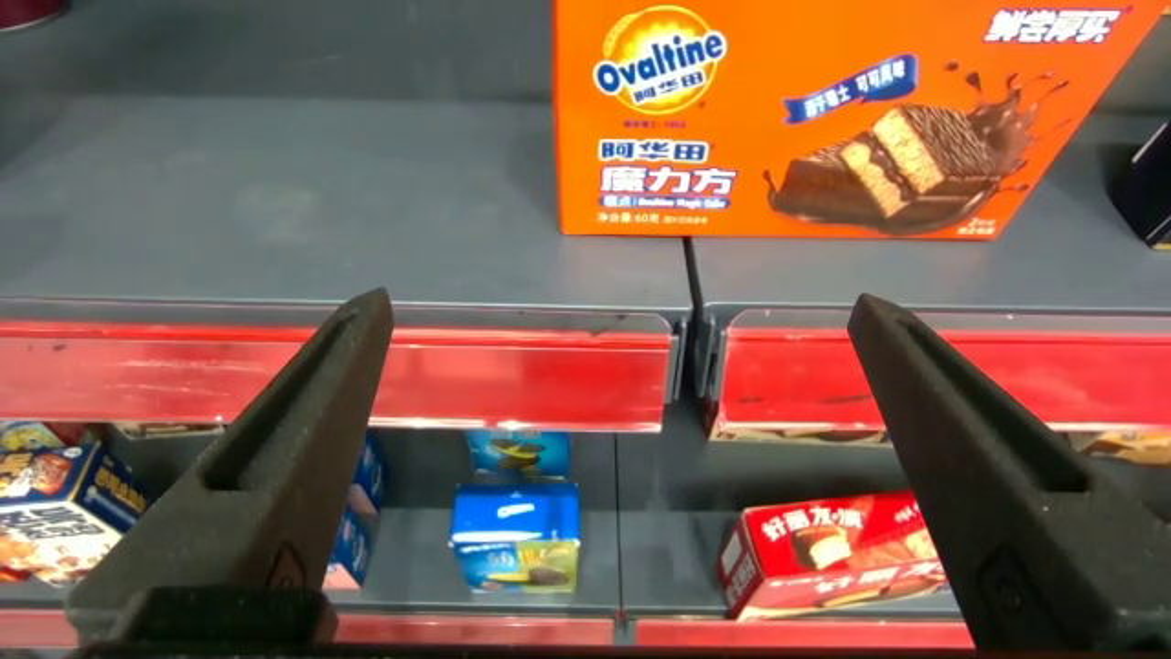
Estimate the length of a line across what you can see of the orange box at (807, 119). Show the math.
True span ~ 17.3 cm
Endpoints: (557, 119), (1080, 119)
Span in pixels = 1080 - 557 = 523 px
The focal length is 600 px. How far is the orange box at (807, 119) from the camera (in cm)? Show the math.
Depth = focal length * true span / span in pixels = 600 * 17.3 / 523 = 19.8 cm
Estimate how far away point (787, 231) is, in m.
0.237
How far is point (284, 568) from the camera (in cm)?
7.7
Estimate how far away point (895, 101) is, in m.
0.193
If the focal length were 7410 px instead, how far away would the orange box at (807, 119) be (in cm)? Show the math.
Depth = focal length * true span / span in pixels = 7410 * 17.3 / 523 = 245.1 cm
